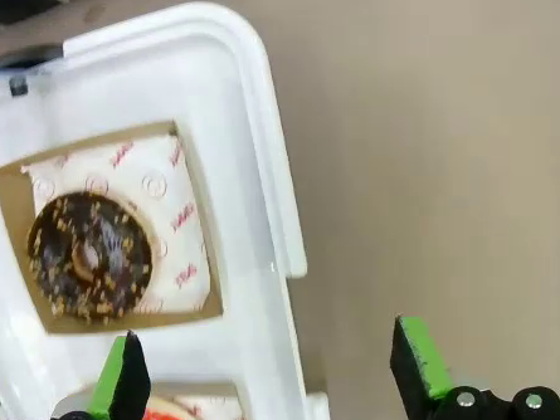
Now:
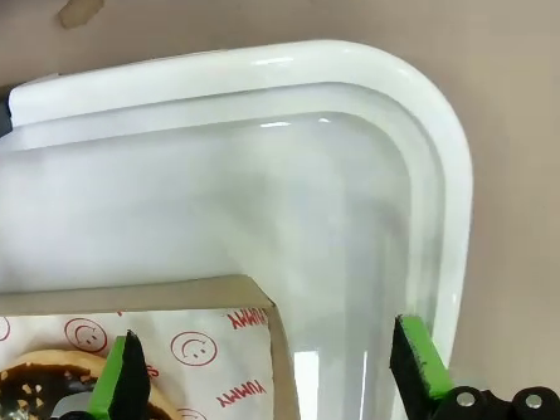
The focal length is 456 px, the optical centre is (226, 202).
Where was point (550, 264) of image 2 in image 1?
[378, 120]
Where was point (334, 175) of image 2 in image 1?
[211, 69]
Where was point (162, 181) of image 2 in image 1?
[133, 85]
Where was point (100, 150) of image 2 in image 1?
[104, 74]
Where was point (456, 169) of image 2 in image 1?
[259, 48]
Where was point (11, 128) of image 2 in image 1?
[63, 57]
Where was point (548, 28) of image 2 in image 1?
out of view
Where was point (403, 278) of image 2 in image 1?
[252, 114]
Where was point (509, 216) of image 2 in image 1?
[331, 88]
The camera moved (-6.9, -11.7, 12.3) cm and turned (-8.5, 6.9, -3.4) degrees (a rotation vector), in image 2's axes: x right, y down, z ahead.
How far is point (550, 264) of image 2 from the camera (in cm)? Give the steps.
Same point in image 1: (378, 120)
Lens distortion: too large to triangulate
Estimated depth ≈ 15.8 cm
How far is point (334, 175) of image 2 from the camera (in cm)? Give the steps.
Same point in image 1: (211, 69)
Lens distortion: small
With the camera's turn undone = (211, 69) rotated by (8.5, -6.9, 3.4) degrees = (164, -13)
Parallax in y = -13 - 175 = -188 px
Pixels from centre = -13 - 202 = -215 px
Depth = (focal length × move down - pixels from centre × move ahead) / parallax = (456 × (-11.7) - (-215) × 12.3) / (-188) = (-5335.2 - (-2644.5)) / (-188) = -2690.7 / (-188) = 14.3 cm
